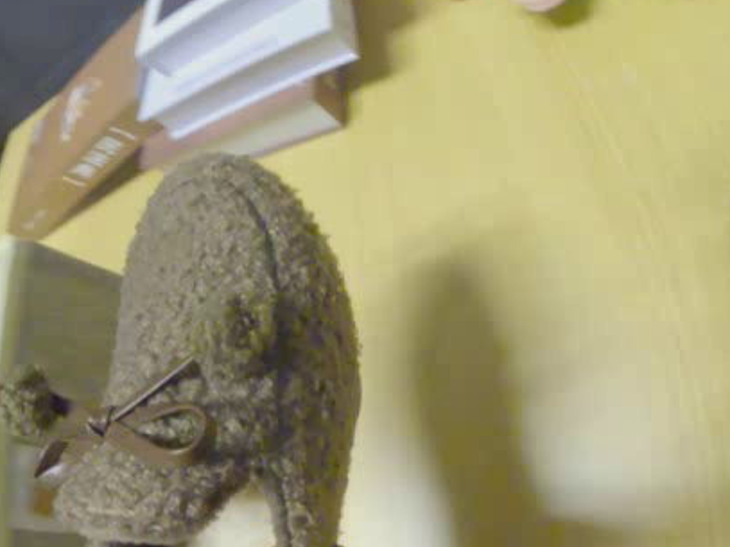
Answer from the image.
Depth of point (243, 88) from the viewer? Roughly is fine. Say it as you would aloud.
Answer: Three hundred ninety-eight millimetres
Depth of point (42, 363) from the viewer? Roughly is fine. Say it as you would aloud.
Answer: Two hundred thirty-nine millimetres
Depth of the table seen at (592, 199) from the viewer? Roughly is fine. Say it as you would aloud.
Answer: Three hundred three millimetres
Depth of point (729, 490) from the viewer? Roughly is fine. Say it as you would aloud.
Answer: Two hundred nine millimetres
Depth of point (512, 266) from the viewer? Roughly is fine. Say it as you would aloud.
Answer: Three hundred eleven millimetres
